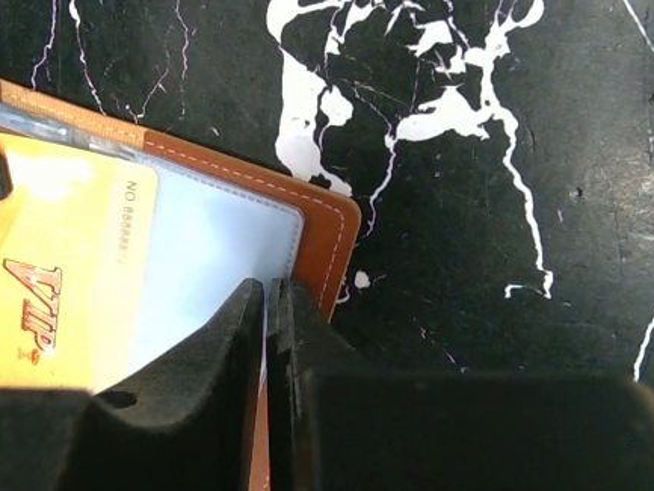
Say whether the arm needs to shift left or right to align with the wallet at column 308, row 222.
right
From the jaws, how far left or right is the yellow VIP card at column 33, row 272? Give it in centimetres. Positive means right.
-7
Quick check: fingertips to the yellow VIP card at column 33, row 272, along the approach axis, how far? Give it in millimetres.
13
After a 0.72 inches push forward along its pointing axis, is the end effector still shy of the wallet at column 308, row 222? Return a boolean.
false
